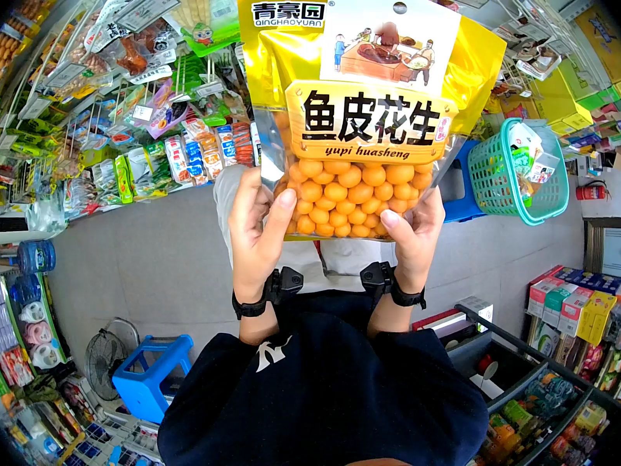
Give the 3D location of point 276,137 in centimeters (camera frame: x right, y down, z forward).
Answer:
(-2.3, -6.5, 15.2)

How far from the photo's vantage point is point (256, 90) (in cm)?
12.2

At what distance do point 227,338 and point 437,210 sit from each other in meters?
0.371

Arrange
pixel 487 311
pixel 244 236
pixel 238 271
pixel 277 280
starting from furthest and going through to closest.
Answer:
pixel 487 311, pixel 277 280, pixel 238 271, pixel 244 236

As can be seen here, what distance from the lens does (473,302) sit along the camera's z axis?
114.7cm

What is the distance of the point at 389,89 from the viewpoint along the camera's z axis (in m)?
0.114

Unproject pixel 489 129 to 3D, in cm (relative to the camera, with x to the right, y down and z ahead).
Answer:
(86.8, -49.1, 83.1)

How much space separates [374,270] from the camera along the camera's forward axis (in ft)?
1.002

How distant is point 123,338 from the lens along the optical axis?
1145 mm

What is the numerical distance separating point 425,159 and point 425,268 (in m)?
0.143

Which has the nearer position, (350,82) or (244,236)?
(350,82)

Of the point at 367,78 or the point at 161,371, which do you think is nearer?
the point at 367,78

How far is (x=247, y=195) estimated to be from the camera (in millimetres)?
186

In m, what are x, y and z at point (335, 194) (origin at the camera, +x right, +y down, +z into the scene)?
(0.018, -0.029, 0.178)

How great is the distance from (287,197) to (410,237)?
11.0 cm

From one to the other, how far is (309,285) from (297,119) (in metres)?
0.401

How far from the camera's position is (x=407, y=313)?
0.340 m

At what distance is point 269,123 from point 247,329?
321 mm

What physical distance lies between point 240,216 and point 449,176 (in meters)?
1.206

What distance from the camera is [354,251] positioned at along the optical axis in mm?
553

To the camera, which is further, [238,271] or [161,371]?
[161,371]

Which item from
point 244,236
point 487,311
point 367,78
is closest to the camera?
point 367,78

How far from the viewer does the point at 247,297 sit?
263mm
